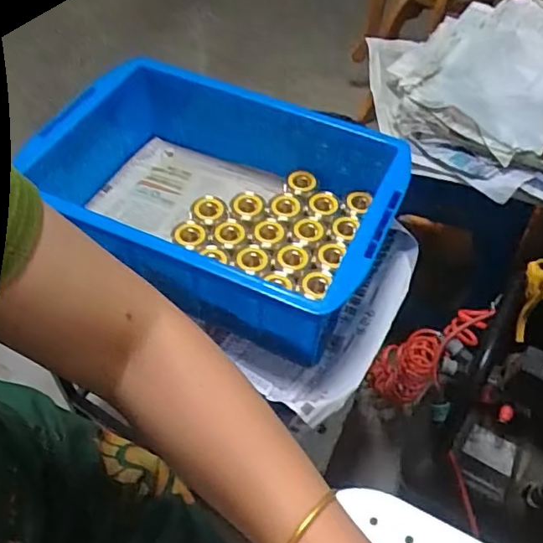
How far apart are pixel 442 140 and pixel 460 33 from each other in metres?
0.226

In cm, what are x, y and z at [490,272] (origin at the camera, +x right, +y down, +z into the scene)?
(44.3, 0.3, 113.7)

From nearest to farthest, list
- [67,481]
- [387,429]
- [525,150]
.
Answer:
1. [67,481]
2. [525,150]
3. [387,429]

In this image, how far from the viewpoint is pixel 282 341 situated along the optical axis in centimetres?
52.2

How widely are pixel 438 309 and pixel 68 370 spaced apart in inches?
40.81

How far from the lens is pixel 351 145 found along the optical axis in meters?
0.617

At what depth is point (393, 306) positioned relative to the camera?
55.4 centimetres

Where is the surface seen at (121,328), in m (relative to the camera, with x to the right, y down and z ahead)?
(-0.089, 0.034, 0.331)

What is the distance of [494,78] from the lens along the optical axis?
906mm

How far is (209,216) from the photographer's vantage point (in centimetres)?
60.1

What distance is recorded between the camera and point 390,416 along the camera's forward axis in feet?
3.870

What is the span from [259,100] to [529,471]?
0.669 metres

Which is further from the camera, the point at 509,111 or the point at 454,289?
the point at 454,289

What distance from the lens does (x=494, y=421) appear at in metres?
0.831

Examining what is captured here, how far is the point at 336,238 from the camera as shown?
0.586 m

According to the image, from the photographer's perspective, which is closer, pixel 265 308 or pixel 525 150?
pixel 265 308

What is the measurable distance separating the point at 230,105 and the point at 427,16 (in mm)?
1073

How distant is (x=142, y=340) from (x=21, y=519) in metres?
0.201

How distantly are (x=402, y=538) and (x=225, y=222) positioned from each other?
346 millimetres

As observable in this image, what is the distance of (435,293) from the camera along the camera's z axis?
125.2 cm

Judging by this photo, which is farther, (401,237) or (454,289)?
(454,289)

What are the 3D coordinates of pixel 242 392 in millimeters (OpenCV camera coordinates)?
(-17, 72, 332)

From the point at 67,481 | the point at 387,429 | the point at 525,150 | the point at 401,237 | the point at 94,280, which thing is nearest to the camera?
the point at 94,280
